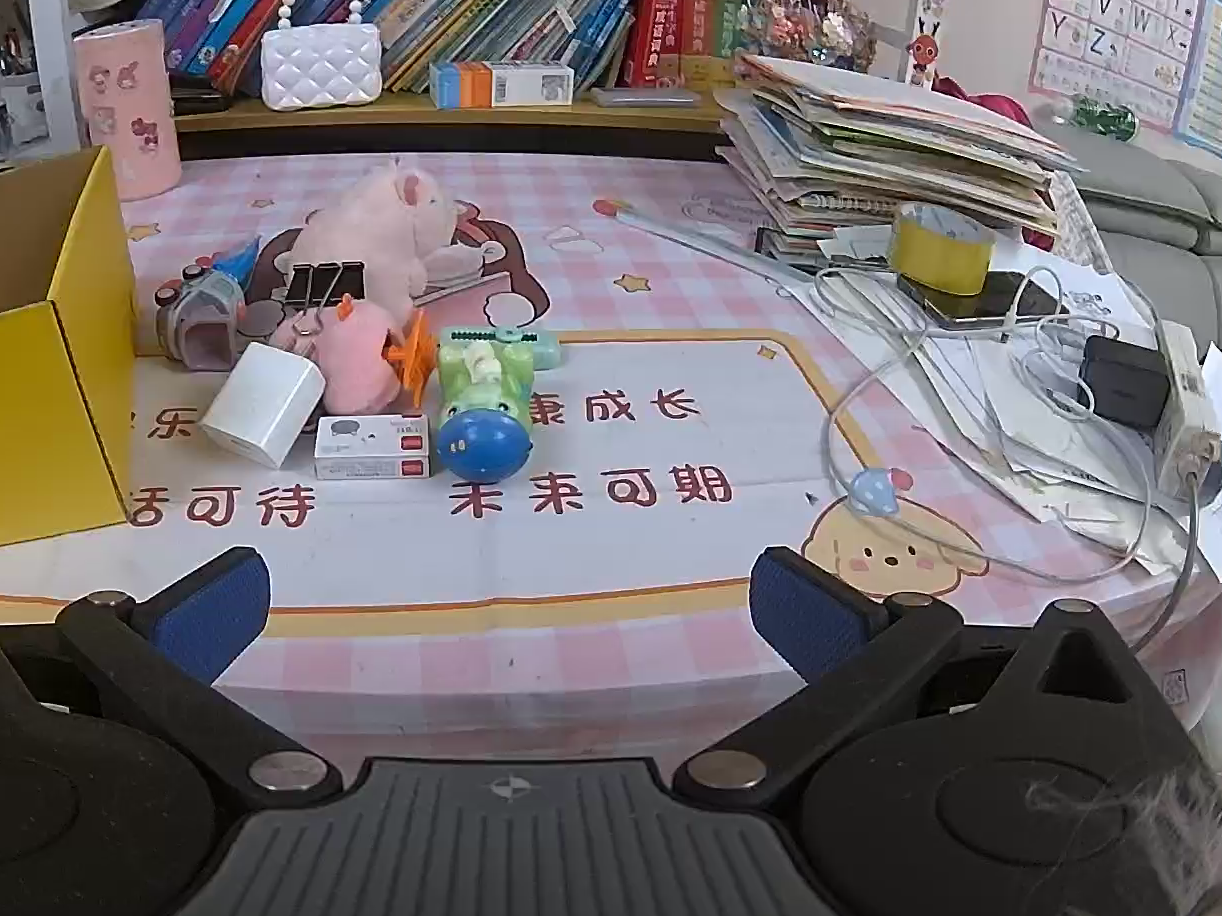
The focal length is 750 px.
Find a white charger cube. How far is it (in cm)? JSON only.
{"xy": [262, 401], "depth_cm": 34.2}
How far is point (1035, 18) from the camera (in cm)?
91.6
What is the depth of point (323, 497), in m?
0.337
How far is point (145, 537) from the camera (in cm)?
30.7
